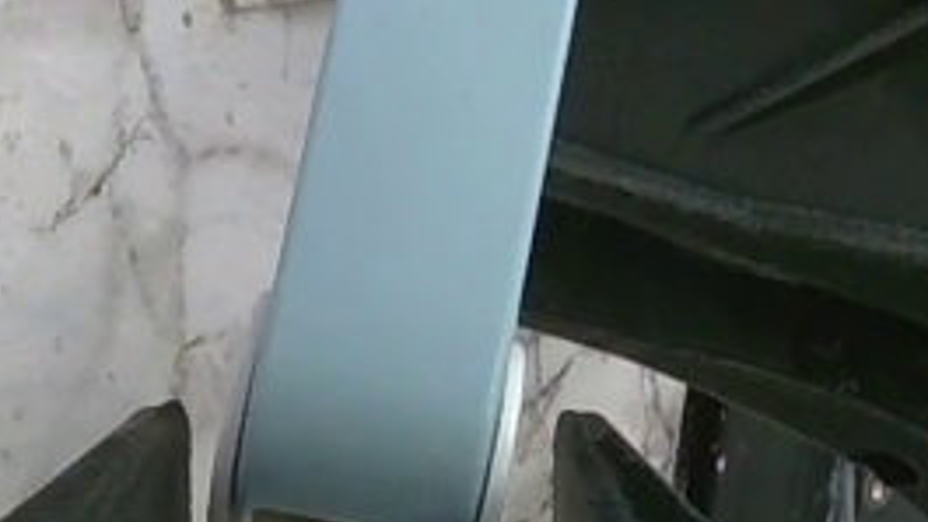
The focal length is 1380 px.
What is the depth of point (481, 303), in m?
0.12
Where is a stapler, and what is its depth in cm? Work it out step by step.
Pixel: (421, 187)
Edge pixels: (291, 200), (535, 227)
Size in the image = sqrt((535 - 291)^2 + (227 - 200)^2) = 245 px
True size ≈ 2.2 cm
Depth = focal length * true size / size in the image = 1380 * 2.2 / 245 = 12.4 cm
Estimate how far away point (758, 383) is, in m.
0.17
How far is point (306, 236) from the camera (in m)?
0.12
